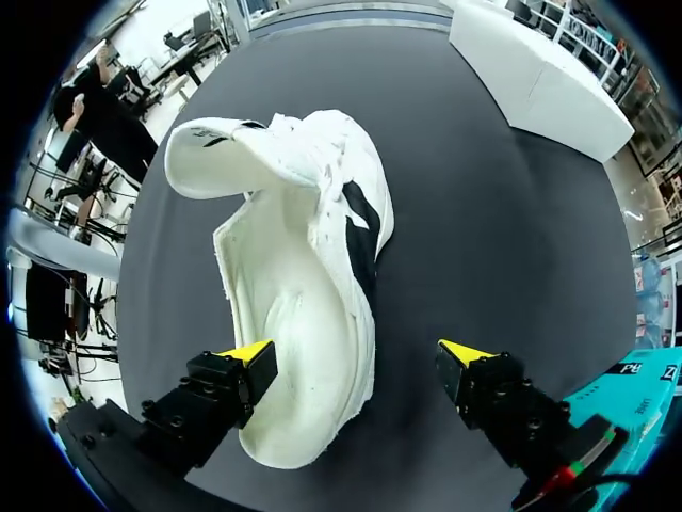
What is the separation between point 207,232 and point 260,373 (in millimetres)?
212

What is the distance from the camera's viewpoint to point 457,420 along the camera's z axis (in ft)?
0.530

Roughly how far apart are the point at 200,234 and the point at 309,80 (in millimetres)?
305

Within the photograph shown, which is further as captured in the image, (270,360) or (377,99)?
(377,99)

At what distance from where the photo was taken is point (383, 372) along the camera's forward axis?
0.180 m

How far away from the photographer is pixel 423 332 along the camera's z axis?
0.187 meters

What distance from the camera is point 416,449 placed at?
15.8 cm

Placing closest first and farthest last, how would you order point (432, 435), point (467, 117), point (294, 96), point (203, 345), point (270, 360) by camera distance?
point (270, 360) → point (432, 435) → point (203, 345) → point (467, 117) → point (294, 96)

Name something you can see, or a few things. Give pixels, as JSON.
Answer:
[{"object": "shoe", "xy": [303, 278]}]

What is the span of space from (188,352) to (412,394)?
0.252m

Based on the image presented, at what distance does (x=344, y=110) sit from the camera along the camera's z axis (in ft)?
0.842

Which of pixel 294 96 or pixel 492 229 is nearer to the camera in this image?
pixel 492 229

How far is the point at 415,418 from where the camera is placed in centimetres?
16.7

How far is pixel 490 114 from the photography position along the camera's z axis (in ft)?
0.805

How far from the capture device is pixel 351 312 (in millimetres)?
115

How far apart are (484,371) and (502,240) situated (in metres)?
0.183

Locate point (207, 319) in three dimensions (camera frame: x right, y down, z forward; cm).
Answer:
(-16.5, 6.3, 20.2)

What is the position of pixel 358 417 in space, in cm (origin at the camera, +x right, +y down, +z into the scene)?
(0.1, 14.3, 17.1)
